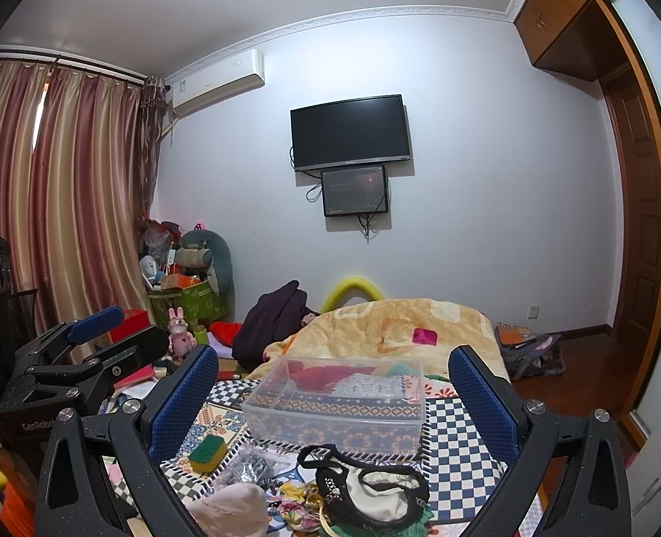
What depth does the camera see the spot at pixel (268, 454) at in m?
0.33 m

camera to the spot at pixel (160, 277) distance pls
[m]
1.69 m

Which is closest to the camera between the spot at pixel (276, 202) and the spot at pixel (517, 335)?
The spot at pixel (517, 335)

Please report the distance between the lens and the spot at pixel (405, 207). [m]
1.62 m

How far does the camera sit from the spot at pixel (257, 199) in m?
1.84 m

